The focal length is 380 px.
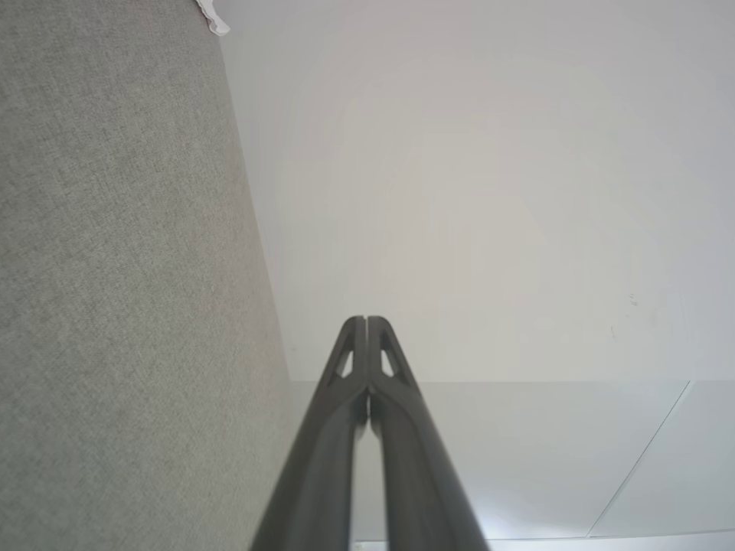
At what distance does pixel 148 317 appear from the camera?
0.208 metres

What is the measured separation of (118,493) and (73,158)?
0.527ft

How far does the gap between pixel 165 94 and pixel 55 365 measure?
0.579 feet

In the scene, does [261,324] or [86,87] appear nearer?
[86,87]

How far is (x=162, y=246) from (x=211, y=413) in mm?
131

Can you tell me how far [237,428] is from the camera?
325mm

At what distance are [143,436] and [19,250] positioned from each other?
4.56 inches

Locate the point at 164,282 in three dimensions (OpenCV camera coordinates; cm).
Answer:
(-12.1, 0.4, 22.6)

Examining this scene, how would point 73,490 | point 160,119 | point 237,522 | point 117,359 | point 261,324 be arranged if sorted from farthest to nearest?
point 261,324
point 237,522
point 160,119
point 117,359
point 73,490

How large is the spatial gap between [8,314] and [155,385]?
9.4 centimetres

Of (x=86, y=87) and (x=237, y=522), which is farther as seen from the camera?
(x=237, y=522)

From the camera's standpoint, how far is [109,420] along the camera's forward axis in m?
0.176

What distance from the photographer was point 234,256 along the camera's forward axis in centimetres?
34.1

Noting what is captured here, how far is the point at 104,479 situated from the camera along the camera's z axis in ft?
0.563

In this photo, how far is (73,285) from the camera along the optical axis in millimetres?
160

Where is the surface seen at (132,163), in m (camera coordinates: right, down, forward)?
(-0.126, -0.060, 0.202)

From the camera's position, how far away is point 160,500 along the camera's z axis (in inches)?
8.31

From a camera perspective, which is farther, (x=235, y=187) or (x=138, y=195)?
(x=235, y=187)

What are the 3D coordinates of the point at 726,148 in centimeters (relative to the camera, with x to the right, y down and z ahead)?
(43.2, -15.4, 43.4)

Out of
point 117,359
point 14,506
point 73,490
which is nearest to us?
point 14,506

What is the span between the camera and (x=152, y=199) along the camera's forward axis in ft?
0.718

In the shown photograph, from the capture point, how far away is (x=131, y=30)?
20.6 cm
